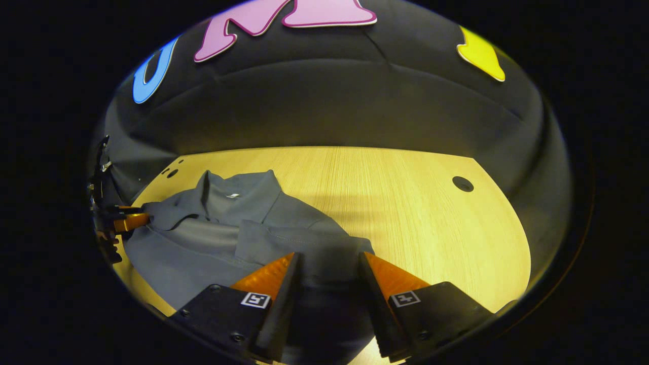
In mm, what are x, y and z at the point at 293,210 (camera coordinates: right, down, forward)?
(-46, 38, 228)

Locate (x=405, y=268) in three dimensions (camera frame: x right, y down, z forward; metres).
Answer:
(0.089, 0.103, 0.145)

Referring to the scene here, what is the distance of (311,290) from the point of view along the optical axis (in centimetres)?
13.2

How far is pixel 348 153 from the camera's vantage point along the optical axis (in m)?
0.340

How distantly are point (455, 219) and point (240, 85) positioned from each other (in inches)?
18.21

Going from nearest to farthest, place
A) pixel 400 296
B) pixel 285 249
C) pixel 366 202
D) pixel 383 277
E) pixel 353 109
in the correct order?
pixel 400 296 → pixel 383 277 → pixel 285 249 → pixel 366 202 → pixel 353 109

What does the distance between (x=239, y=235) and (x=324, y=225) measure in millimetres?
117

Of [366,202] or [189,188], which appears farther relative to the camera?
[189,188]

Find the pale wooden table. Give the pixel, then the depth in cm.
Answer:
(405, 213), 21.0 cm

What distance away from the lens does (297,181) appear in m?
0.283

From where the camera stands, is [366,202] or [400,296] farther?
[366,202]

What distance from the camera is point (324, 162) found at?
320 millimetres

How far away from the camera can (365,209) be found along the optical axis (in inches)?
8.80

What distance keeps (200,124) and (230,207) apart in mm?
298

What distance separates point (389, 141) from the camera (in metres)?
0.333

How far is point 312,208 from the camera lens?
0.230 metres

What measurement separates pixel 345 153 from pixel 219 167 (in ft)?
1.017

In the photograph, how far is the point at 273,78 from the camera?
0.220 meters
